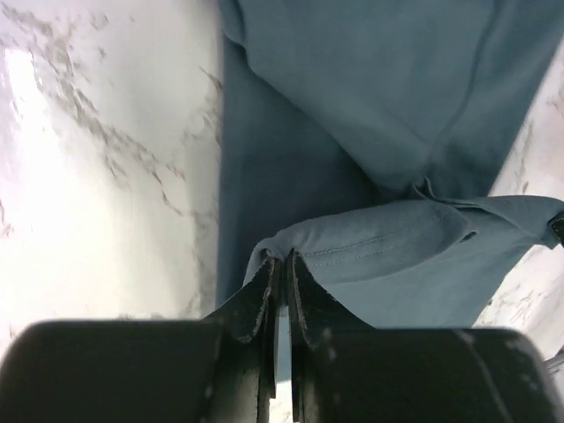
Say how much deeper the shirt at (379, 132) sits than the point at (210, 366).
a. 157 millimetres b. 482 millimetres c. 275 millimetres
a

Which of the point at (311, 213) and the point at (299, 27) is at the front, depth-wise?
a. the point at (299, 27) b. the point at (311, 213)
a

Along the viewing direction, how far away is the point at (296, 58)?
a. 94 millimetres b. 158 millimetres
b

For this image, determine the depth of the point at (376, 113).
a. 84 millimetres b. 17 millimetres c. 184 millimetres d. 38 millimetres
c

